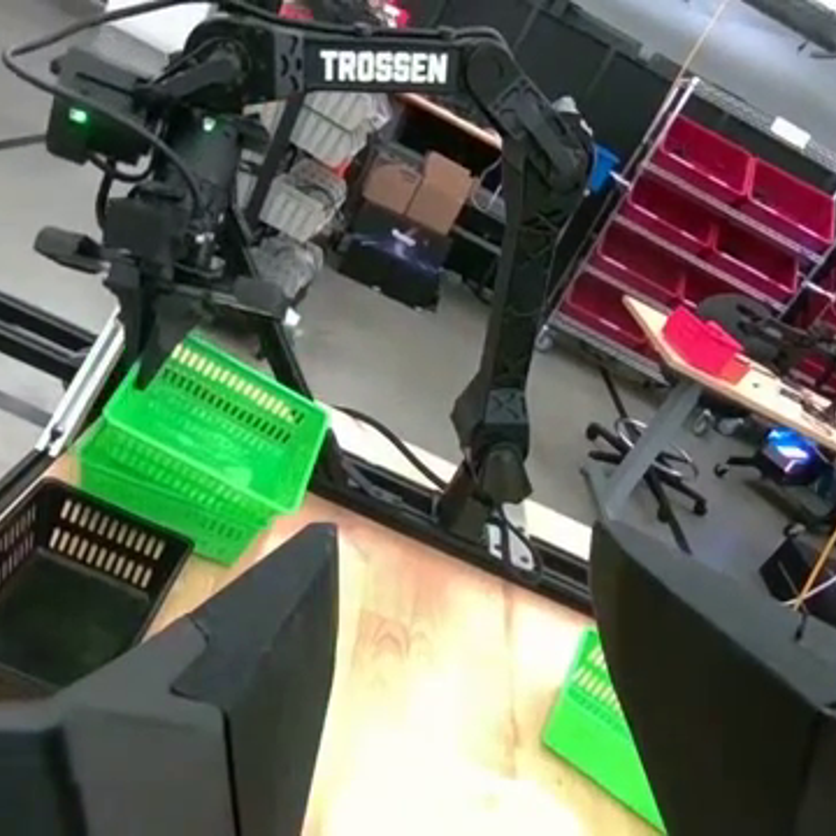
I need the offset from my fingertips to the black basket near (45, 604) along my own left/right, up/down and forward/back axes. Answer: 0.231 m to the left, 0.223 m down, 0.311 m forward
